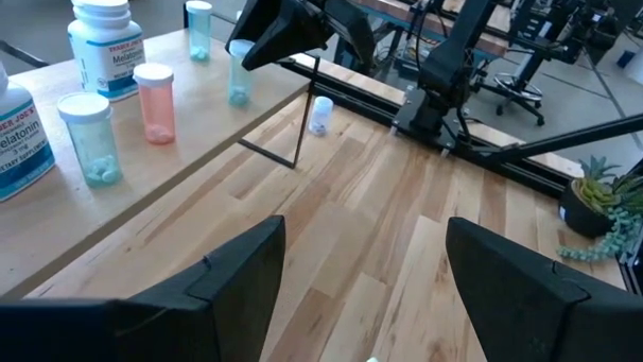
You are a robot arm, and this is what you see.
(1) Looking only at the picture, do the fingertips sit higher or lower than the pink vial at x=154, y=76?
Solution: Lower.
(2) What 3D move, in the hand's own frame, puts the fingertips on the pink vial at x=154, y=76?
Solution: 14.7 cm to the left; 3.7 cm up; 16.1 cm forward.
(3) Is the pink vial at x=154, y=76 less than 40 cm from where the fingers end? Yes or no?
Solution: Yes.
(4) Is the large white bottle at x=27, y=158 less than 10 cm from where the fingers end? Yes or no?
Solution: No.
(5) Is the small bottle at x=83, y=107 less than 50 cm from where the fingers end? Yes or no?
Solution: Yes.
